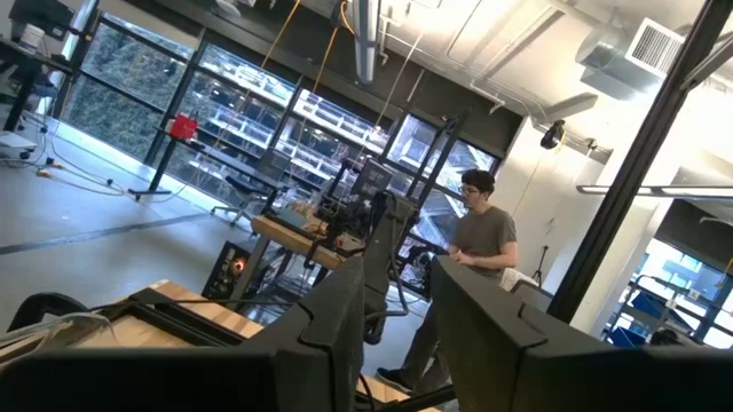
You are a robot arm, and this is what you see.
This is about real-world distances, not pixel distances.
The point at (x=129, y=288) and the point at (x=172, y=31): distance?
Approximately 3.52 metres
How much distance separates the camera from the point at (x=172, y=31)?
Approximately 4.44 metres
Given 1 metre, is the point at (x=129, y=288) nearer the camera than that?
Nope
How much distance separates the camera from the point at (x=543, y=32)?
Approximately 3.15 metres
